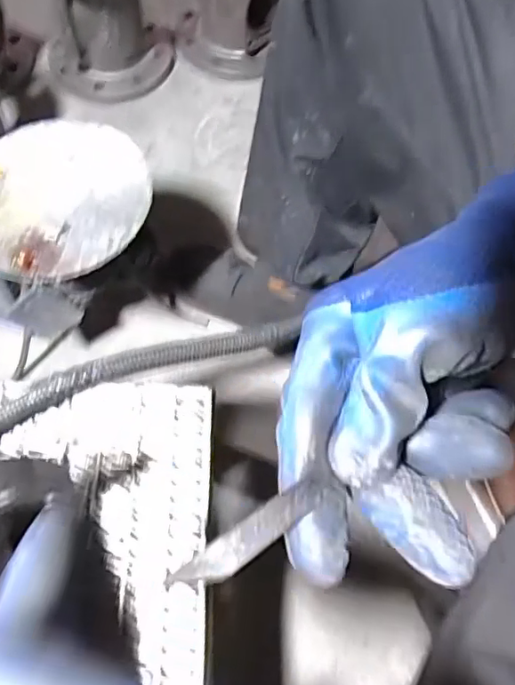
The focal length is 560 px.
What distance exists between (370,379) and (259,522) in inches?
2.57

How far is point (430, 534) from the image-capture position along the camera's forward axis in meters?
0.218

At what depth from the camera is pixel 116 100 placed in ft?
2.675

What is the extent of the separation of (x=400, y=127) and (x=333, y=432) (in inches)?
9.72

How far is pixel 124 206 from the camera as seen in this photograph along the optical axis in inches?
18.85

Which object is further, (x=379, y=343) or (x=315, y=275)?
(x=315, y=275)

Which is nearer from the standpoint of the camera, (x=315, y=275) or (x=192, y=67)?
(x=315, y=275)

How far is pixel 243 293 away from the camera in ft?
2.043

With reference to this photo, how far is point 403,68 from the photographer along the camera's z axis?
0.364 meters

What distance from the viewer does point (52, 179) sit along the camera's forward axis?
484mm

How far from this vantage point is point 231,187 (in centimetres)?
79.2

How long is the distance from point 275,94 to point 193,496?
328 mm

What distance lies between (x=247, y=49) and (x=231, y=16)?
0.082 m

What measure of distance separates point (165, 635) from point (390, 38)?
17.13 inches

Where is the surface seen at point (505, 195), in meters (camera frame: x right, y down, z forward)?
(0.109, -0.065, 0.247)

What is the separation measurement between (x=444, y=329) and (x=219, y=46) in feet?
2.652

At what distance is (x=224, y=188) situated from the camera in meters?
0.794

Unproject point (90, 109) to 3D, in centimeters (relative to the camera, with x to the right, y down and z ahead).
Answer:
(-25.7, -35.7, 81.4)

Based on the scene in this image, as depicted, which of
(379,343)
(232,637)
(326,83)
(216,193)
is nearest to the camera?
(379,343)

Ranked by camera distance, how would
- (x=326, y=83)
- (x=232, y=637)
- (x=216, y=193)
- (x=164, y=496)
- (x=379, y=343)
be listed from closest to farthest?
(x=379, y=343) → (x=326, y=83) → (x=164, y=496) → (x=232, y=637) → (x=216, y=193)

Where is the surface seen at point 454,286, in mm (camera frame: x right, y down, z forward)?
(74, -22, 216)

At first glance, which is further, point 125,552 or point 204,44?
point 204,44

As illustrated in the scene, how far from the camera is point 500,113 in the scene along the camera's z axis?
360 mm
